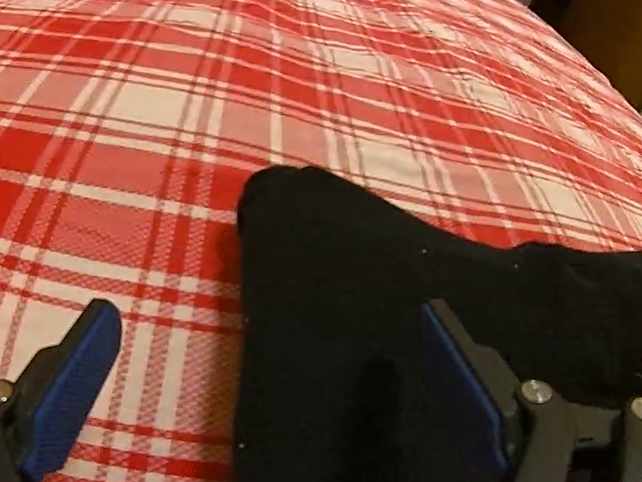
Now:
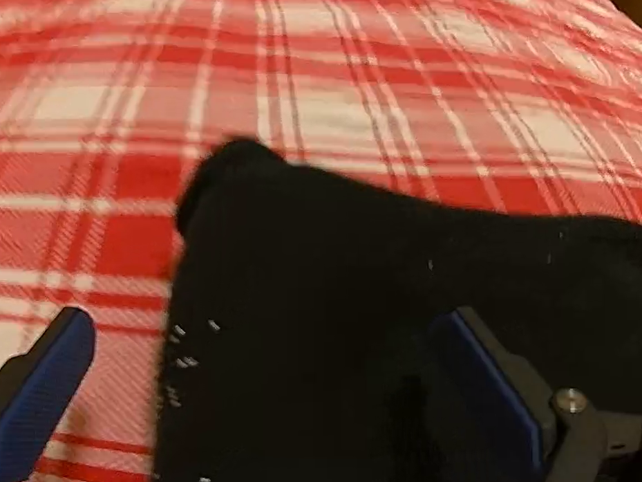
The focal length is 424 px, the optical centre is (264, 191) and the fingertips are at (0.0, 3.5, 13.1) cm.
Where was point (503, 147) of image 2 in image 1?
[523, 206]
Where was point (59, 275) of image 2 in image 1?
[158, 274]
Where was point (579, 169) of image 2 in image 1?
[581, 231]
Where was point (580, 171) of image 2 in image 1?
[582, 233]
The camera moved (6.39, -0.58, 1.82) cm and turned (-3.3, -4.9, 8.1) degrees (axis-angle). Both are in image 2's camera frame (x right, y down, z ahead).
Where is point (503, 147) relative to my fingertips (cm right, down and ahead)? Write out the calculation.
Match in image 1: (523, 206)
Lens distortion: too large to triangulate
Depth ~ 24.8 cm
Right of the camera ~ 15.9 cm
Down from the camera ~ -2.9 cm
From the fingertips = (right, down, depth) - fingertips = (15.9, -2.9, 24.8) - (0.0, 3.5, 13.1) = (15.9, -6.4, 11.7) cm
Between the fingers? no
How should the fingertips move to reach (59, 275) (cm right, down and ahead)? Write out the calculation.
Match in image 1: (158, 274)
Lens distortion: too large to triangulate
Depth ~ 16.7 cm
Right of the camera ~ -9.0 cm
Down from the camera ~ 3.6 cm
From the fingertips = (right, down, depth) - fingertips = (-9.0, 3.6, 16.7) - (0.0, 3.5, 13.1) = (-9.0, 0.1, 3.6) cm
Between the fingers? no
